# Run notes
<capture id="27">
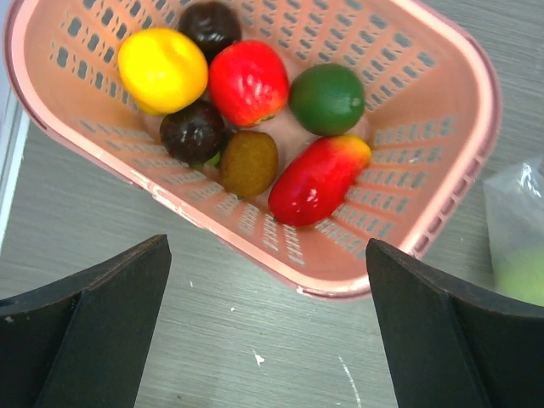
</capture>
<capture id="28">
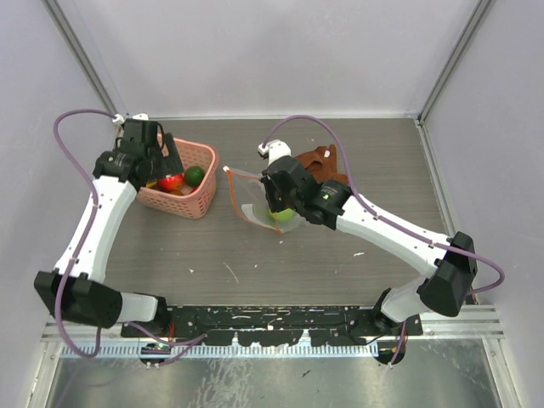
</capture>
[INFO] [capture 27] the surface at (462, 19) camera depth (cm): 38
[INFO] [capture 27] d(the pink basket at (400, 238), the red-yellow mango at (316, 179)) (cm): 12
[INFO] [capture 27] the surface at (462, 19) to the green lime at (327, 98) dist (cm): 23
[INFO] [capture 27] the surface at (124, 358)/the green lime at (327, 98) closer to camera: surface at (124, 358)
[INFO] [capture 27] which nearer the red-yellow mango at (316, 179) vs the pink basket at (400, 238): pink basket
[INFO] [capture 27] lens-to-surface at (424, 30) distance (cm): 22
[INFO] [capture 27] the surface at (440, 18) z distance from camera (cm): 21
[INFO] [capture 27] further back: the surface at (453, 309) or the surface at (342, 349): surface at (342, 349)
